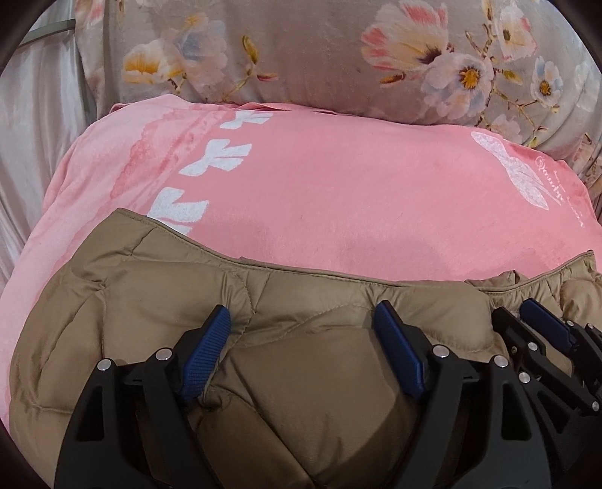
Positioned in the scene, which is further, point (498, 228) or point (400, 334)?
point (498, 228)

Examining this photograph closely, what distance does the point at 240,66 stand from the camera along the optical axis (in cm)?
37.2

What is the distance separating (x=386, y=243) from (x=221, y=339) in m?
0.168

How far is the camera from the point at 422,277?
179 millimetres

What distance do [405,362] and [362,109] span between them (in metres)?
0.516

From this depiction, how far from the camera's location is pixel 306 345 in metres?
0.090

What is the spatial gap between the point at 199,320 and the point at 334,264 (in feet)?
0.395

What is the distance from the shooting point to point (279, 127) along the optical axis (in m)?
0.380

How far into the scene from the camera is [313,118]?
414mm

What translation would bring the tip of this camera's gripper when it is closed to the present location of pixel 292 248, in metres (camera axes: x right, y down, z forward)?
(-0.008, -0.031, 0.073)

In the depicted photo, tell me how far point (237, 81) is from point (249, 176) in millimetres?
308

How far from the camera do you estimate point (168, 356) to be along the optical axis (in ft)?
0.212

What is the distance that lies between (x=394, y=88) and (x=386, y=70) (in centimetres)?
4.7

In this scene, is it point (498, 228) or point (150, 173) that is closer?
point (498, 228)

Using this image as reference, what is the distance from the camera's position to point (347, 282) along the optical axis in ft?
0.400

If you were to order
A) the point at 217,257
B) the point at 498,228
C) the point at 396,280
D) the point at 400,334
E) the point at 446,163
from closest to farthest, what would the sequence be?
the point at 400,334 < the point at 217,257 < the point at 396,280 < the point at 498,228 < the point at 446,163

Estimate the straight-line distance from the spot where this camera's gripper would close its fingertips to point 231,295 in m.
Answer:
0.040

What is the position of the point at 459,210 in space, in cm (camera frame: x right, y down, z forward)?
(19.4, -4.0, 23.4)

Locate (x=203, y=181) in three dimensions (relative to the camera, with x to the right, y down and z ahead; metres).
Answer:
(-0.130, -0.084, 0.282)

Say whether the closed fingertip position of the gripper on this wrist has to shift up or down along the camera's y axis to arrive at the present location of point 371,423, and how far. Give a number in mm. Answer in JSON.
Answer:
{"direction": "down", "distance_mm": 27}

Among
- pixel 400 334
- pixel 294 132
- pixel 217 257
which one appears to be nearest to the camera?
pixel 400 334

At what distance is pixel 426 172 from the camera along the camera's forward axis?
0.287 m

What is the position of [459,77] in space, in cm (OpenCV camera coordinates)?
(34.3, -35.9, 31.1)

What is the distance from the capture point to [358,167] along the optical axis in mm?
293

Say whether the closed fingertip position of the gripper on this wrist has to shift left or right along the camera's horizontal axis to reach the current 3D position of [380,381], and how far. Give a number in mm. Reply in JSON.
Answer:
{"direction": "right", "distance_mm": 30}

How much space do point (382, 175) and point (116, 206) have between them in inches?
14.97

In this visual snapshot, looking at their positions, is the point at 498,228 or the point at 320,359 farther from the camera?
the point at 498,228
